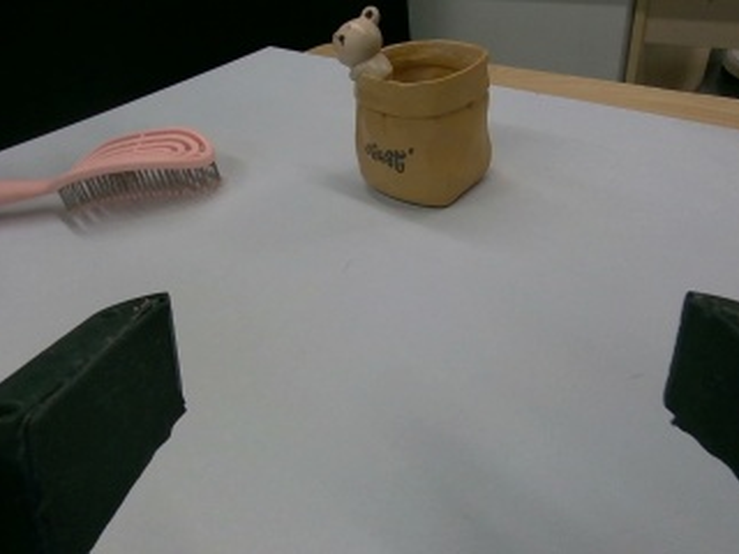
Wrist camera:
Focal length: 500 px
Query: From the camera's viewpoint, is pixel (183, 148) closer in than pixel (405, 322)?
1) Yes
2) No
Result: 2
Query: From the camera's viewpoint, is pixel (123, 218) closer in than pixel (386, 462)?
1) No
2) Yes
Result: 1
Query: From the camera's viewpoint, is pixel (317, 402) closer in than pixel (63, 377)?
1) No
2) Yes
Result: 1
Query: distance pixel (183, 148) and pixel (63, 377)
1) 33 centimeters
2) 57 centimeters
Result: 1
Query: Need depth of pixel (370, 439) from the camera.
1) 19 centimeters
2) 39 centimeters
3) 9 centimeters
4) 82 centimeters
Result: 1
Query: Please determine how far apart pixel (123, 218) and pixel (370, 439) are.
1) 13 centimeters
2) 27 centimeters
Result: 2
